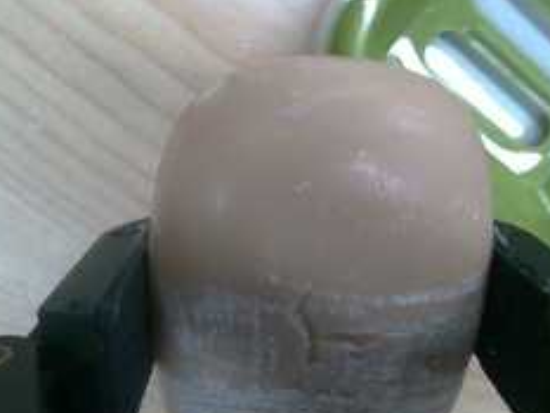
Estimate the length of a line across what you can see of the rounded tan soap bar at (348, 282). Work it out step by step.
Real size ≈ 5.2 cm
Edge pixels: (154, 282), (485, 282)
Apparent size = 485 - 154 = 331 px
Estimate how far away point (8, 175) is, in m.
0.139
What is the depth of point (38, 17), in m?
0.126
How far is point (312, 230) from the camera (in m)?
0.069
